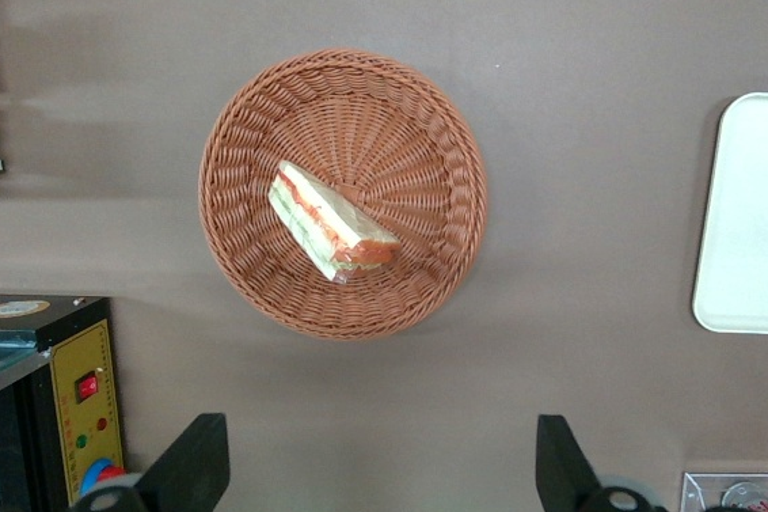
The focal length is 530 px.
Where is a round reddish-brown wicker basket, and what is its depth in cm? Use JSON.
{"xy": [259, 126], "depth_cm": 55.3}
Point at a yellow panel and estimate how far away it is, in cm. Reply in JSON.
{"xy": [83, 398], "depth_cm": 56.9}
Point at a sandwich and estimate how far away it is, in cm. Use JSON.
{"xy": [330, 222], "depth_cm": 48.8}
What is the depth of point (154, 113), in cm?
57.1
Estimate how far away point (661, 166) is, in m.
0.575
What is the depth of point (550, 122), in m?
0.567
